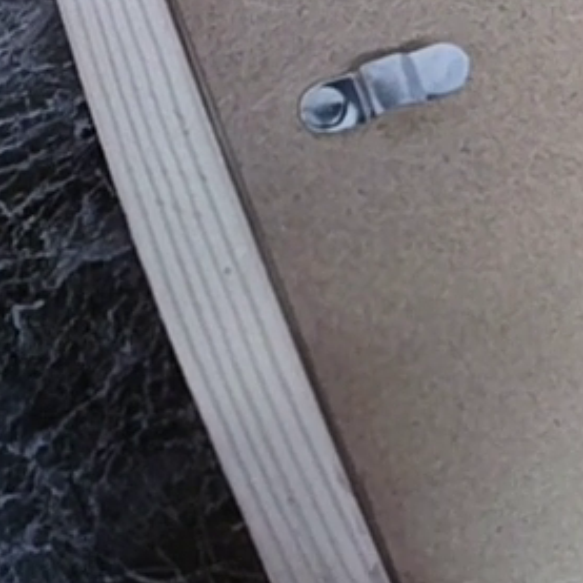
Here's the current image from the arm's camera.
Measured along its longest side, the small metal clip is about 0.9 inches.
The distance from the camera to the small metal clip comes out to 3.7 inches.
